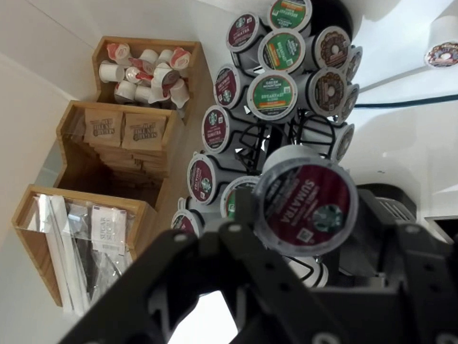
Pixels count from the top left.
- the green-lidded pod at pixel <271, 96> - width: 5 centimeters
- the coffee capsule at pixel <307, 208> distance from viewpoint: 16 centimeters
